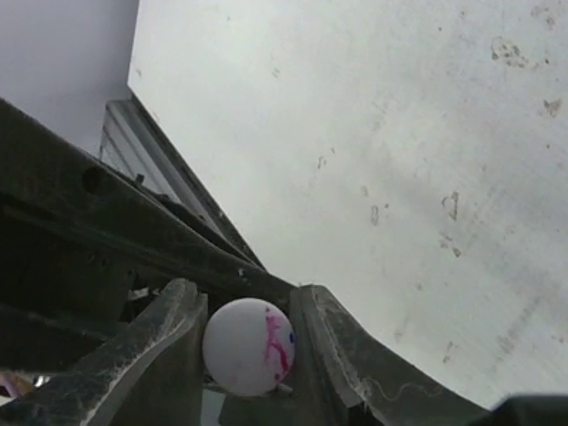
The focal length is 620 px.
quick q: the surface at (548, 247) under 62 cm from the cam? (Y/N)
Y
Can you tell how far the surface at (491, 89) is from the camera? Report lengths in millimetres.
~300 mm
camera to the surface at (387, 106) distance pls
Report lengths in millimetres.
~359 mm
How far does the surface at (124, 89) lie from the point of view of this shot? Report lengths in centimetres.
~76.1 cm
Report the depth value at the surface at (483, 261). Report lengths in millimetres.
~311 mm
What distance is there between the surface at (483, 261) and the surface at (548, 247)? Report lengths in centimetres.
~3.7 cm
